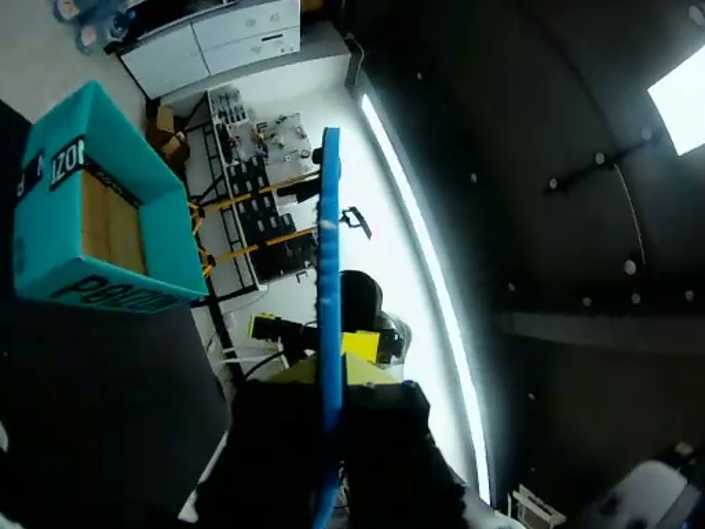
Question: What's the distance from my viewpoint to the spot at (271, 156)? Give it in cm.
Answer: about 307.3 centimetres

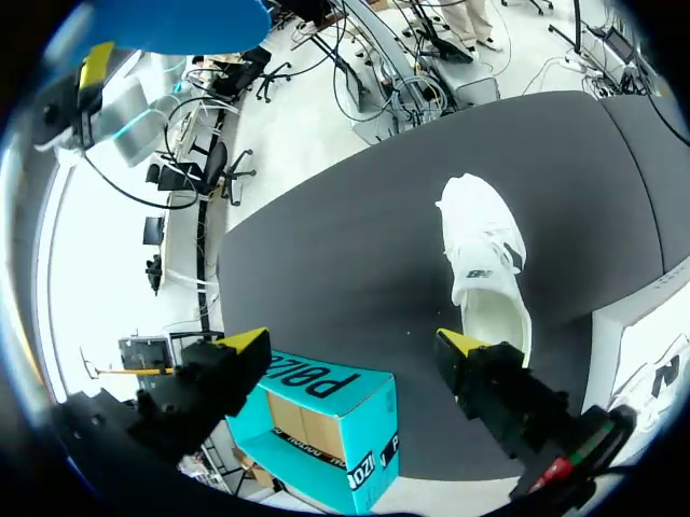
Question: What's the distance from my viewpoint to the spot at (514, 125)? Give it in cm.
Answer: about 25.8 centimetres

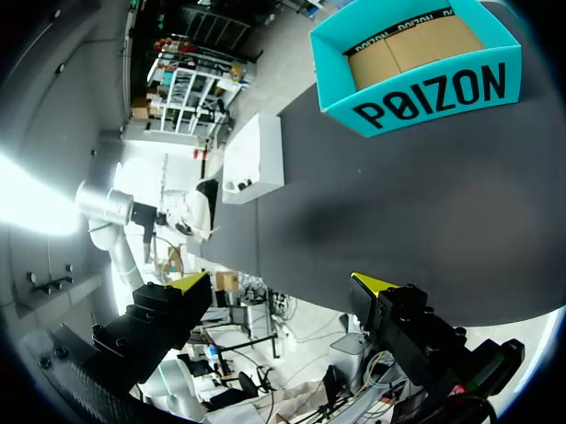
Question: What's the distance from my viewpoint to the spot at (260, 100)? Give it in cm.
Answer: about 260.0 centimetres

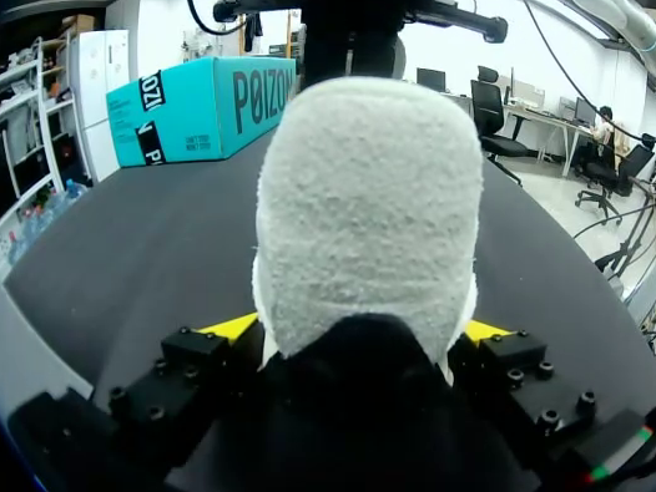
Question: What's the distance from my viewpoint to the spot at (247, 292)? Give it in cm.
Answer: about 15.7 centimetres

